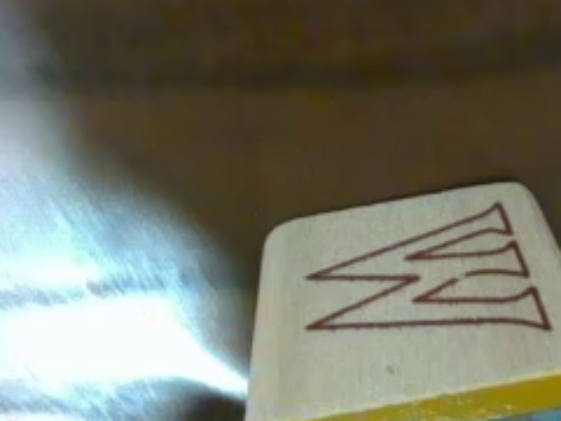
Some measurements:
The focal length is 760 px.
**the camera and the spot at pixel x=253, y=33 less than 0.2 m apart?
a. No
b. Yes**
b. Yes

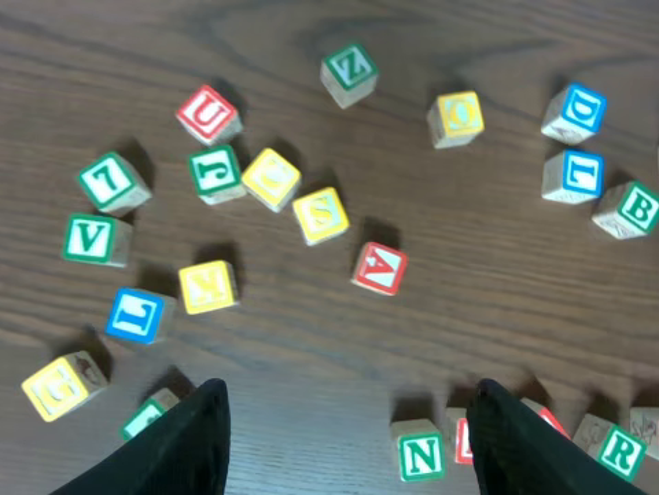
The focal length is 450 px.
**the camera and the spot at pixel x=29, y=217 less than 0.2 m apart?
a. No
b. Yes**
a. No

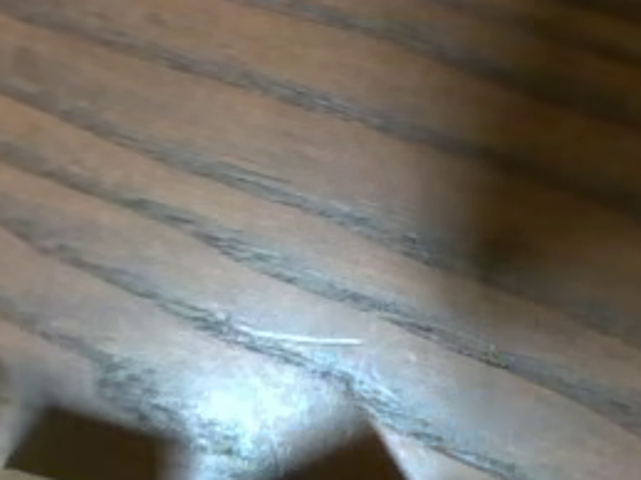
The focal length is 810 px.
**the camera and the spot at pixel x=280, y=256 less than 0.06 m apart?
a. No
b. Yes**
a. No

